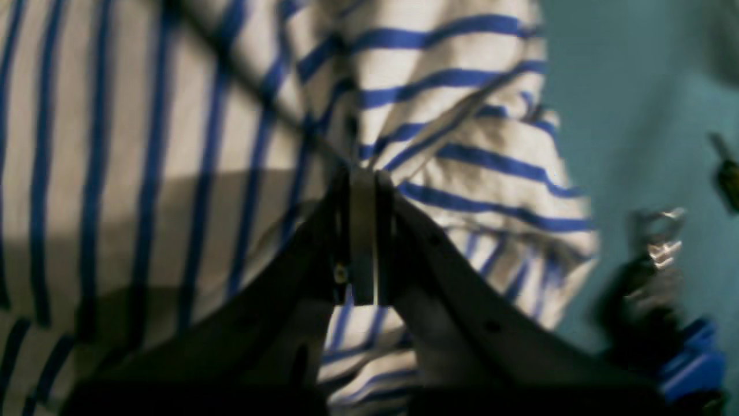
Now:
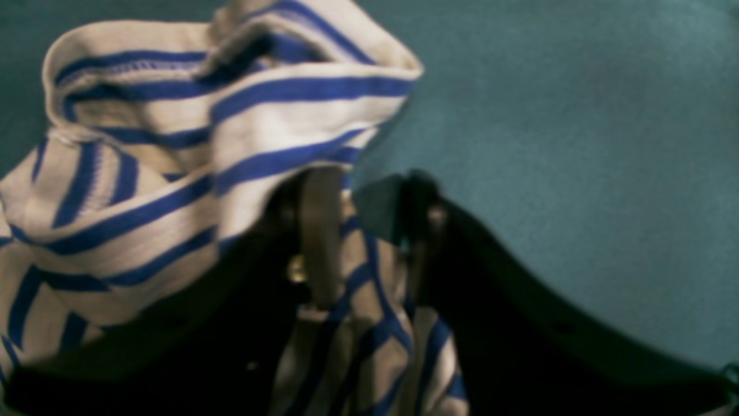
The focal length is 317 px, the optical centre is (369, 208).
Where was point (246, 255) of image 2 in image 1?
on the gripper
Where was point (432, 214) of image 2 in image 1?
moved
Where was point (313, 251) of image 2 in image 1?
moved
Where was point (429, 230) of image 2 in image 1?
moved
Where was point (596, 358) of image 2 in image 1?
on the gripper
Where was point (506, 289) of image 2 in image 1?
on the gripper
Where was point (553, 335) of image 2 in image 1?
on the gripper
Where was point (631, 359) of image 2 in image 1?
on the gripper
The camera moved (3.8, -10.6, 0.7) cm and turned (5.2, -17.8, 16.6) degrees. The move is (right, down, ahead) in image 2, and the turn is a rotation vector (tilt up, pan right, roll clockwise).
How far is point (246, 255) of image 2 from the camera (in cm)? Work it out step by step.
Same point in image 1: it moves with the camera, so can't triangulate
Estimated depth ≈ 7.5 cm
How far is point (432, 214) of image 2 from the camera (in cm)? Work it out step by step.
Same point in image 1: it moved, so can't triangulate
Estimated depth ≈ 8.7 cm
